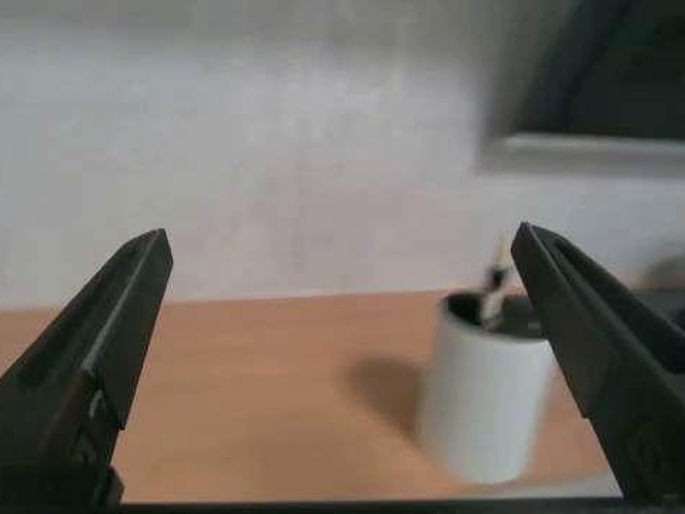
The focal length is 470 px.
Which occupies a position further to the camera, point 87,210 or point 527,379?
point 87,210

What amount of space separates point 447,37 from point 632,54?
0.346m

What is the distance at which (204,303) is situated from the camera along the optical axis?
3.174ft

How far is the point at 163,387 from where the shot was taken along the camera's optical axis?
0.667 metres

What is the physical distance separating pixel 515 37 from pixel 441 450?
2.847 feet

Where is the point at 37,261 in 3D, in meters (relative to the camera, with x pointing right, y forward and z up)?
(-0.591, 0.859, -0.010)

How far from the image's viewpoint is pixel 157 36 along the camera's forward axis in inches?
31.53

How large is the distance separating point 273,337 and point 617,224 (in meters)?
1.034

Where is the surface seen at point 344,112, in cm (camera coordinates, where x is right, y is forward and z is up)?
(0.3, 95.8, 29.5)

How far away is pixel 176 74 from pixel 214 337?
19.01 inches

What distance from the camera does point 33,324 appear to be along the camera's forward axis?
804mm

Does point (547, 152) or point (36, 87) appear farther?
point (547, 152)

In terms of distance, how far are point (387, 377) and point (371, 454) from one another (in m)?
0.186

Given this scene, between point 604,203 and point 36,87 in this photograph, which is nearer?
point 36,87

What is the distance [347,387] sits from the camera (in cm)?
72.4

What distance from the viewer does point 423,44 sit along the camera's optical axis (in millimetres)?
964

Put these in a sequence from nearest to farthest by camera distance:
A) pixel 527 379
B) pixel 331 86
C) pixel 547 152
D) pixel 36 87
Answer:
pixel 527 379
pixel 36 87
pixel 331 86
pixel 547 152

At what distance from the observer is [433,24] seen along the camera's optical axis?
95.6 centimetres

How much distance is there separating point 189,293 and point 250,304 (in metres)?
0.136

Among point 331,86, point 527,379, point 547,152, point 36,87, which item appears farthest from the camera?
point 547,152

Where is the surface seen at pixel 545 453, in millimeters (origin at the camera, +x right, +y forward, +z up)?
(270, 633, -262)

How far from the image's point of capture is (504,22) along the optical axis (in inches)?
39.49

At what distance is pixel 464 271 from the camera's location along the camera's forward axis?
121.7cm
